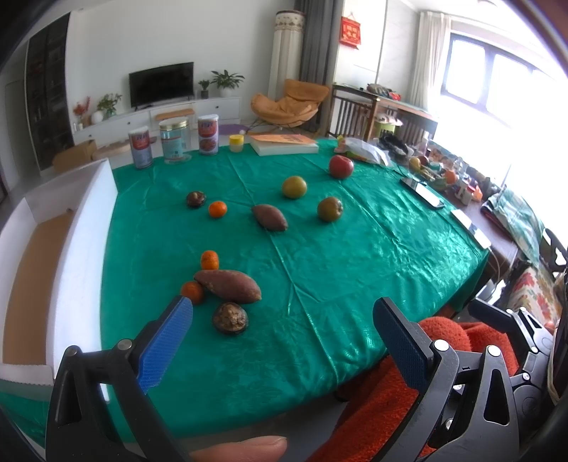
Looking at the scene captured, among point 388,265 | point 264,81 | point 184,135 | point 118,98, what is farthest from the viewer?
point 264,81

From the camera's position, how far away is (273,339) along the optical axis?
0.804 ft

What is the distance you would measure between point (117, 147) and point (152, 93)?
844 millimetres

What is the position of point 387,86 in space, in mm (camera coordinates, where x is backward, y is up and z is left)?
(-2404, 2196, -1561)

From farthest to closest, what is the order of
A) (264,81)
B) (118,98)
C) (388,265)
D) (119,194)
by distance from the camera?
(264,81) → (118,98) → (119,194) → (388,265)

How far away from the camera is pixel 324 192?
1.680 ft

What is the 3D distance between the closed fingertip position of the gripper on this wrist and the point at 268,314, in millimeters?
156

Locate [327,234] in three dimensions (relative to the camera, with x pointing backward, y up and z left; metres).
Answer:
(-0.397, 0.001, -0.086)

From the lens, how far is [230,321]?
0.759 feet

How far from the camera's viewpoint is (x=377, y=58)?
2055mm

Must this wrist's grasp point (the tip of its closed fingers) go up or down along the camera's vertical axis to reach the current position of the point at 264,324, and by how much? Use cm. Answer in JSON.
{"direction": "down", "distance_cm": 7.7}

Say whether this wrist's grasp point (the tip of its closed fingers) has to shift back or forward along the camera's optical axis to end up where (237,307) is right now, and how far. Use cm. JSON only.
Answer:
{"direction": "forward", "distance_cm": 11.8}

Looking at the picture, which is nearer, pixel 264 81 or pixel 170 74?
pixel 170 74

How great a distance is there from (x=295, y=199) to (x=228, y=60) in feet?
9.548

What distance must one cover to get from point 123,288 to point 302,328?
27.1cm

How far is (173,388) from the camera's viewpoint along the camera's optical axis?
17.9 centimetres

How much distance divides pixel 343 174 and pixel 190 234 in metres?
0.409

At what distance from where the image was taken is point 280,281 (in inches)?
12.25

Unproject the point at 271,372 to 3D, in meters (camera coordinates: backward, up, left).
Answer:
(-0.213, -0.155, 0.011)

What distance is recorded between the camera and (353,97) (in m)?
2.049

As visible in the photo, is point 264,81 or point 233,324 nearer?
point 233,324

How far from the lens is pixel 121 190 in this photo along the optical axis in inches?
17.89

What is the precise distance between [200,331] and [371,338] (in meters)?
0.221

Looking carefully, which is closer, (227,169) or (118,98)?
(227,169)

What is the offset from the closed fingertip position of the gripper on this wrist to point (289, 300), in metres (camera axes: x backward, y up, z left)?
(-0.159, -0.054, -0.011)

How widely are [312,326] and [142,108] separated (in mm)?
3126

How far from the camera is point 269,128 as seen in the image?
7.818 feet
